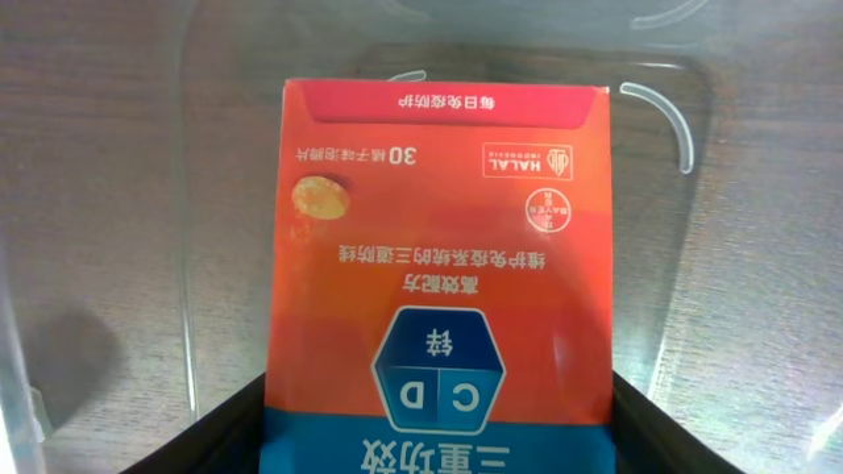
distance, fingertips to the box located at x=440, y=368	0.025 meters.
